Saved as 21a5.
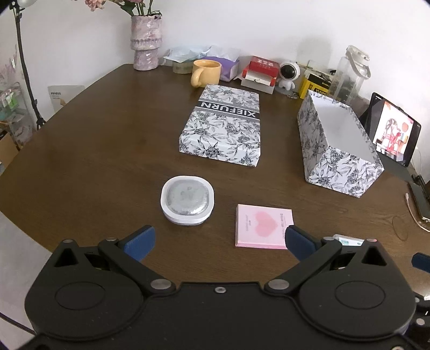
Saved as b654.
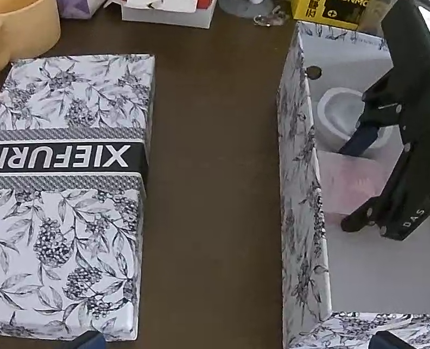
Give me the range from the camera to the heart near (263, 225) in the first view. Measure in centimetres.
29.8 centimetres
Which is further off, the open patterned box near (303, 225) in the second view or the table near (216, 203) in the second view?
The table
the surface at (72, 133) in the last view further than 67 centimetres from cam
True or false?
False
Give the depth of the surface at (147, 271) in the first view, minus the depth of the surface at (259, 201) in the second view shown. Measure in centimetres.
-29.5 centimetres
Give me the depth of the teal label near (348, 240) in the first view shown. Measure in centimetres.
28.7 centimetres
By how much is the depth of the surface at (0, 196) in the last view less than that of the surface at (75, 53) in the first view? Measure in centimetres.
42.2 centimetres
